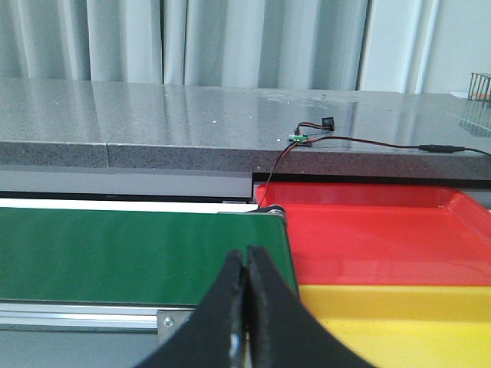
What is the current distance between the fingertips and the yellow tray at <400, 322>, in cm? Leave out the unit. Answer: 31.3
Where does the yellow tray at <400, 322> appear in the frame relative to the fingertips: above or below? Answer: below
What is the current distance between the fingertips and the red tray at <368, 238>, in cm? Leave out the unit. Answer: 43.7
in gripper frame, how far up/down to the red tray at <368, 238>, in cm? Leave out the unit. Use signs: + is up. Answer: -19.1
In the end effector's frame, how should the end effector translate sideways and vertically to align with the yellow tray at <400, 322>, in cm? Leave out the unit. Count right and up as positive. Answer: [14.7, -19.2]
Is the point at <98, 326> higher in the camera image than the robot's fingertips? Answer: no
